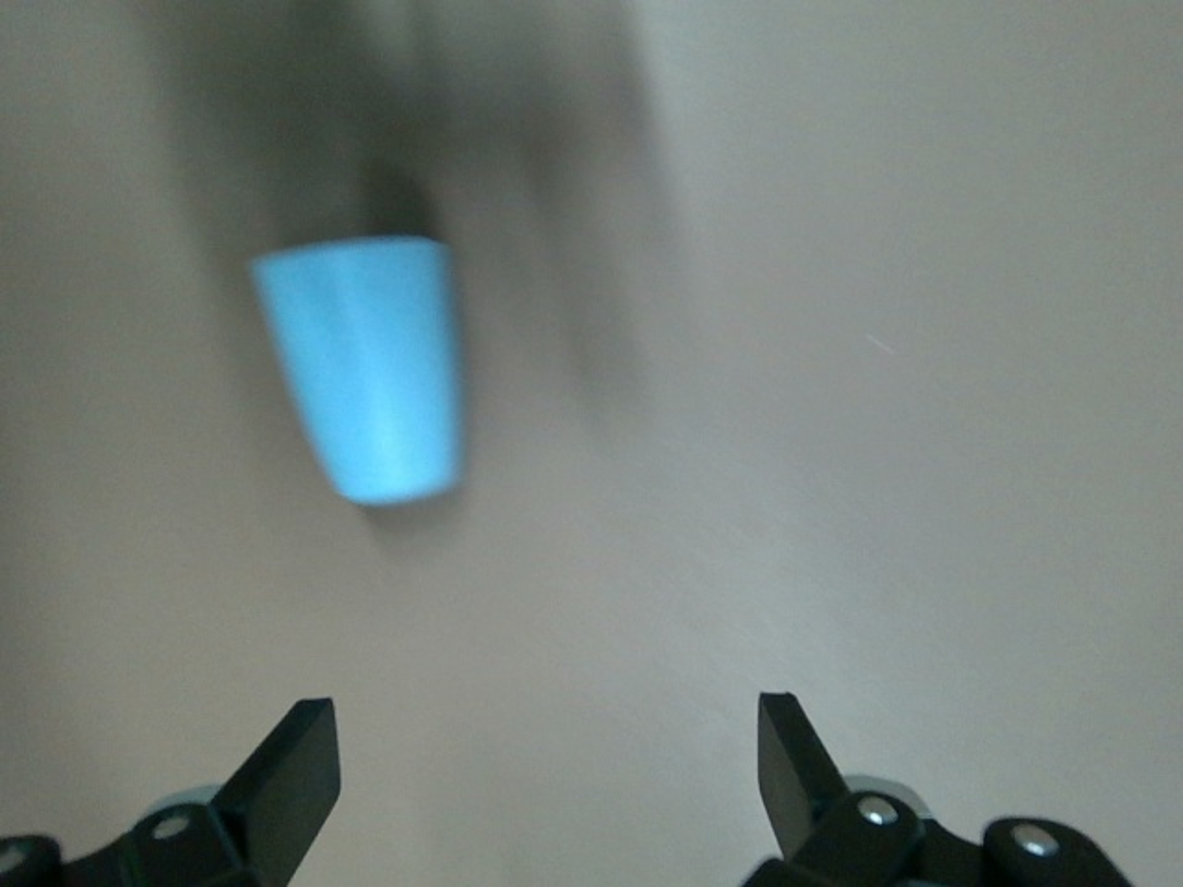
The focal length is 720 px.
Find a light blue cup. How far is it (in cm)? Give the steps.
Pixel: (359, 313)
Endpoints: (347, 240), (382, 504)
Apparent size = √((382 - 347)² + (504 - 240)²) = 266 px
Real size ≈ 11.0 cm
Depth = focal length · real size / apparent size = 720 · 11.0 / 266 = 29.8 cm
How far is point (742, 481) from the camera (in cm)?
35.1
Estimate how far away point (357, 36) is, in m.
0.33
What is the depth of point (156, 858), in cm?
9.7
